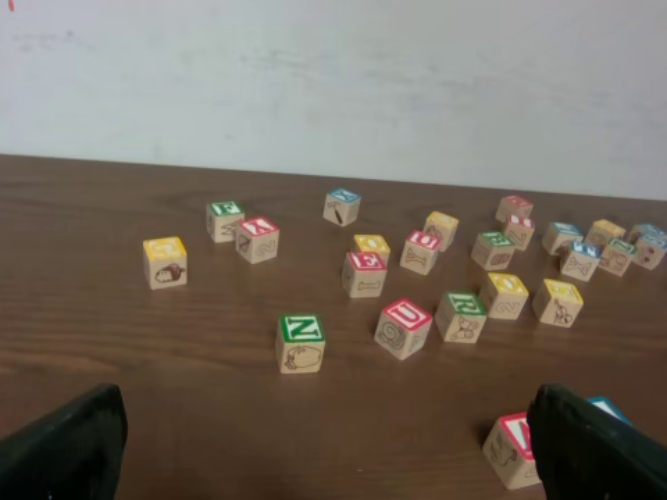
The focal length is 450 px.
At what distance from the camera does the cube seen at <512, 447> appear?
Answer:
The cube seen at <512, 447> appears at a camera distance of 0.263 metres.
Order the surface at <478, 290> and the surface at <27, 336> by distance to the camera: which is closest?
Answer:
In the comparison between the surface at <478, 290> and the surface at <27, 336>, the closer to the camera is the surface at <27, 336>.
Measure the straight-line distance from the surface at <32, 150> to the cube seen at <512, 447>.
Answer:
In the real scene, the surface at <32, 150> and the cube seen at <512, 447> are separated by 0.599 metres, point to point.
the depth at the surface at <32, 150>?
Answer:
The surface at <32, 150> has a depth from the camera of 0.542 metres.
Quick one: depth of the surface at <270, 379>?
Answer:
The distance between the lens and the surface at <270, 379> is 0.310 metres.
